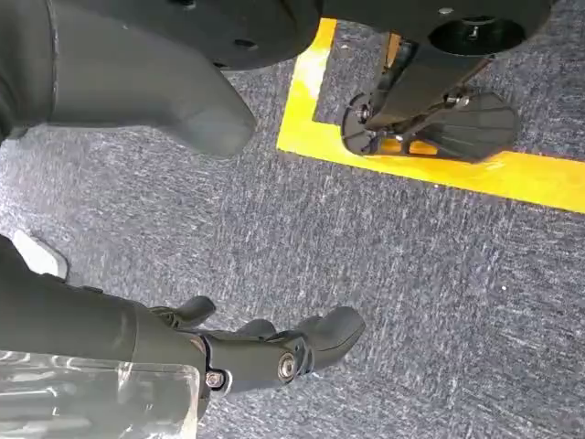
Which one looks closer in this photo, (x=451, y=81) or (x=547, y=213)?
(x=451, y=81)

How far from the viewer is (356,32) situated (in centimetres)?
67.2

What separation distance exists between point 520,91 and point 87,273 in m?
1.03

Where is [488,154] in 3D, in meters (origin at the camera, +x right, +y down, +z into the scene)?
(0.262, -0.088, 0.556)

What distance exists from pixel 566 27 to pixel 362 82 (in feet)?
0.88

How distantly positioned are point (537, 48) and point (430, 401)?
1.672 feet

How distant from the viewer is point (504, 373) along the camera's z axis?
55.5cm

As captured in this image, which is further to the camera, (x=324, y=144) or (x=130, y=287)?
(x=130, y=287)

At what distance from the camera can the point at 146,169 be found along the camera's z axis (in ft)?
3.02

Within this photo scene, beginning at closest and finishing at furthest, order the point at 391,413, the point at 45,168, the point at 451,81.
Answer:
the point at 451,81
the point at 391,413
the point at 45,168

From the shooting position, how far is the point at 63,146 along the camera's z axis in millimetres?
1105

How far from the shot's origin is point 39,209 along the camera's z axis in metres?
1.16

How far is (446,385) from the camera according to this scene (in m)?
0.59

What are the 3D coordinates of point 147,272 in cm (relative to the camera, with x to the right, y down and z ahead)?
(-34.3, 12.4, 90.8)

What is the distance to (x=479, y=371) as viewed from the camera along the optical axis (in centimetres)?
56.9

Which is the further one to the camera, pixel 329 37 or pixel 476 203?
pixel 329 37

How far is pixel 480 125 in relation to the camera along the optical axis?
558 mm

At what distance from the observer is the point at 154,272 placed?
2.941ft

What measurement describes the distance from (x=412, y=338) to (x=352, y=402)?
15.2 centimetres

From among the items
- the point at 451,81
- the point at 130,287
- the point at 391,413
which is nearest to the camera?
the point at 451,81

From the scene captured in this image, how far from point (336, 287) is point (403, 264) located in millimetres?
118

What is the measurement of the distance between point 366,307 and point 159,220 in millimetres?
512

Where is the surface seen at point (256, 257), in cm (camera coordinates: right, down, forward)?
(-7.0, 7.3, 75.7)
